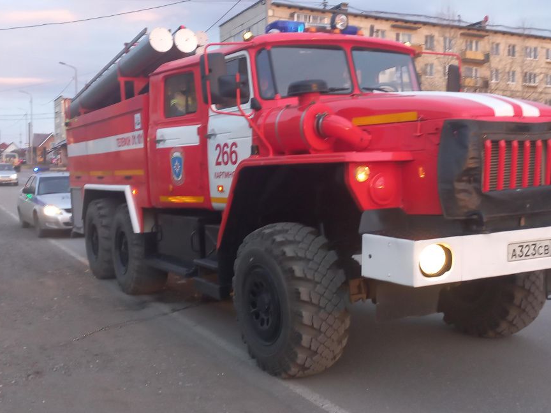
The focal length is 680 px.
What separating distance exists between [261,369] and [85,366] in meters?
1.45

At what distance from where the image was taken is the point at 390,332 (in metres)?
6.35

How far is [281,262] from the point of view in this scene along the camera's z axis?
482 cm

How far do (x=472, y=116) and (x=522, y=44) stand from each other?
1530 inches

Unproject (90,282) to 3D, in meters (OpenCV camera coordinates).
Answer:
(-2.51, 1.04, 9.38)

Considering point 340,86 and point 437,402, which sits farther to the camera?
point 340,86

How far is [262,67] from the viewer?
5.81 meters

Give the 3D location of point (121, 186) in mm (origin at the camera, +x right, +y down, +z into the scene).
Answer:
(-1858, -243, 8296)

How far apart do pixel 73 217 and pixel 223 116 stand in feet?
18.4

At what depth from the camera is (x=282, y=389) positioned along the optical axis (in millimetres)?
4882

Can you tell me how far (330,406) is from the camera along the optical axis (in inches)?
178

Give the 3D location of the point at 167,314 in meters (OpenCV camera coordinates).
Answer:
(-1.16, 1.16, 7.36)

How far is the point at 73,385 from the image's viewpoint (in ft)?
16.8

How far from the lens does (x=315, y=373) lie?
16.6 feet

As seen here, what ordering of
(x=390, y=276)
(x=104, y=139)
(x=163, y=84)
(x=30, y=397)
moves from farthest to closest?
(x=104, y=139) → (x=163, y=84) → (x=30, y=397) → (x=390, y=276)

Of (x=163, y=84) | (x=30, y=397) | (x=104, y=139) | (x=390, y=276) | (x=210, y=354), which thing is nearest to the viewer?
(x=390, y=276)

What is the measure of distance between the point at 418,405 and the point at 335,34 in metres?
3.38

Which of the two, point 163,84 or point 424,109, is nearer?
point 424,109

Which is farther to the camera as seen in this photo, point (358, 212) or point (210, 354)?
point (210, 354)

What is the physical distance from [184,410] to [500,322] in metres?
2.84

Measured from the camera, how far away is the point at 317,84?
5.06 metres

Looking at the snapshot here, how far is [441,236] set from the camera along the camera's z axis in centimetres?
433

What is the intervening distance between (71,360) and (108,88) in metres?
4.50
